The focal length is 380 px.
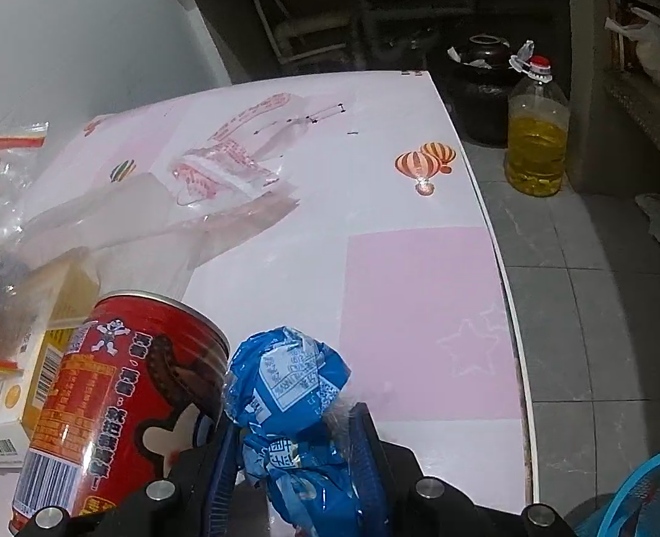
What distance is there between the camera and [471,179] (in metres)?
0.215

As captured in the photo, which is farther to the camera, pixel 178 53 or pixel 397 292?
pixel 178 53

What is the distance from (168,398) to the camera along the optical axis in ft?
0.338

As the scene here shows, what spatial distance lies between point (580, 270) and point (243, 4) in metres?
1.344

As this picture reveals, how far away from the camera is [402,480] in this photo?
79 millimetres

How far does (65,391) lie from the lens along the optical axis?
0.302 feet

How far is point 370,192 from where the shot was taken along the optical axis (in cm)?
22.3

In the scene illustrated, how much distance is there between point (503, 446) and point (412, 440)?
3.4cm

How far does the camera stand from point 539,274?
0.725m

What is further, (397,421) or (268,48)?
(268,48)

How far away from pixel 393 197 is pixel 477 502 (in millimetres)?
163

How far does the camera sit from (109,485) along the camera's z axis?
0.079 metres

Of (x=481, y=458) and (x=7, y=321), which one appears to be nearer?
(x=481, y=458)

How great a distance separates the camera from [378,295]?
0.563 ft

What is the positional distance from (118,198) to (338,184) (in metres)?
0.209

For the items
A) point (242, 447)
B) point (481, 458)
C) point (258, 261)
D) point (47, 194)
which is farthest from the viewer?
point (47, 194)

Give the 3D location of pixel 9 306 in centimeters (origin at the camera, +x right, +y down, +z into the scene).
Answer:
(-21.3, 1.7, 18.9)

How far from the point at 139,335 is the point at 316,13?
155.0cm

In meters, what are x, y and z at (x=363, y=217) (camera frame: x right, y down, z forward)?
(0.019, -0.028, 0.209)

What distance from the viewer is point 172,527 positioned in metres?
0.059

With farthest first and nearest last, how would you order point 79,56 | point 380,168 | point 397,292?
point 79,56
point 380,168
point 397,292

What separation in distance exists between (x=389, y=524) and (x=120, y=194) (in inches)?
13.69

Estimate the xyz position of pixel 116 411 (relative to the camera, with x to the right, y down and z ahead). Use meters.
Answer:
(-0.061, 0.040, 0.091)
